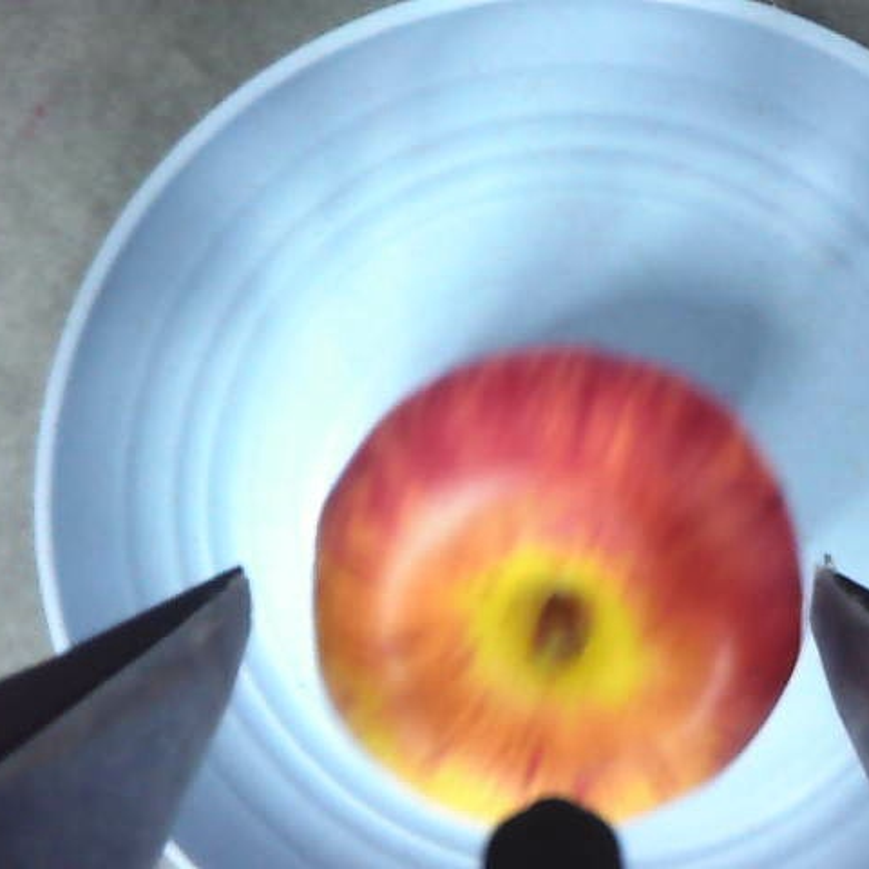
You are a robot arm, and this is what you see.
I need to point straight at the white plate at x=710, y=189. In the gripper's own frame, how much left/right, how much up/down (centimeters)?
3.2 cm to the right, 5.9 cm up.

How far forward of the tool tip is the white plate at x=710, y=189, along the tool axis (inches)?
1.8 in.

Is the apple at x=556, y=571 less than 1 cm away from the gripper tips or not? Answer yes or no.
No.

